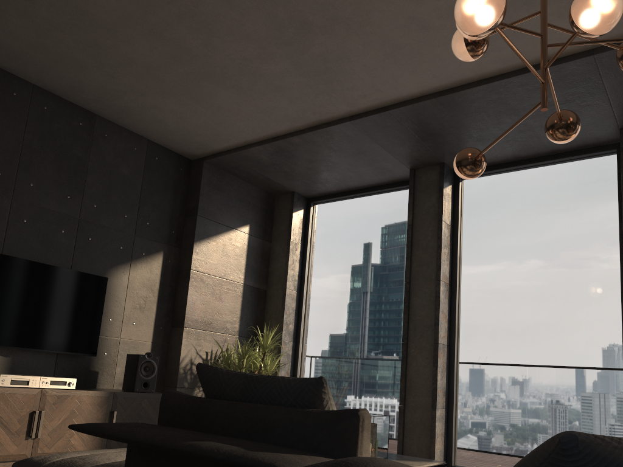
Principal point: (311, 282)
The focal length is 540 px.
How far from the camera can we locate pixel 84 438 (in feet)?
13.8

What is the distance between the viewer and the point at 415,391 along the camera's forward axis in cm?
511

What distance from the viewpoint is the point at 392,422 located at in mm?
5479

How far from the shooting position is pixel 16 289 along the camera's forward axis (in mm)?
4275

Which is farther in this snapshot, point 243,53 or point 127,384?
point 127,384

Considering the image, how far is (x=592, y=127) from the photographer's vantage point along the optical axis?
176 inches

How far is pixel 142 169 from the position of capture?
5.39 metres

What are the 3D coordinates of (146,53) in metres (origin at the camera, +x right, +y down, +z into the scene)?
(-1.22, -1.71, 3.99)

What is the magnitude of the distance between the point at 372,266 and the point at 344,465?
4975 millimetres

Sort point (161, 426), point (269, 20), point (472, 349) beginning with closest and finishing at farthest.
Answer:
point (161, 426), point (269, 20), point (472, 349)

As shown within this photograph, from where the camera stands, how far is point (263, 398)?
1551 millimetres

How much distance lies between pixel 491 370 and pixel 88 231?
3.92 meters

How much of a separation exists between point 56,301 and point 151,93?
6.36ft

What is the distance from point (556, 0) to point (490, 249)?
8.14 ft

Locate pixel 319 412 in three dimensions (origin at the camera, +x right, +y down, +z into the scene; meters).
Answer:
(0.02, 0.33, 1.38)

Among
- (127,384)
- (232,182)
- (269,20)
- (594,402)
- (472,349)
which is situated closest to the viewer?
(269,20)

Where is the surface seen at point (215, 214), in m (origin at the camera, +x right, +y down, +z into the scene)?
(-1.05, -0.74, 5.89)

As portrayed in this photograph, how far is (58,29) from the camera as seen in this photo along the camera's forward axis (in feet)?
12.4

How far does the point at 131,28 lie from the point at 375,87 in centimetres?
183

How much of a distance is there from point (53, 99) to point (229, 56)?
1.80 m

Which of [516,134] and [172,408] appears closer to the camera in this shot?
[172,408]

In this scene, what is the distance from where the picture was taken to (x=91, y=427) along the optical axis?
61.6 inches

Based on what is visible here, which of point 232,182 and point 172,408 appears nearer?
point 172,408
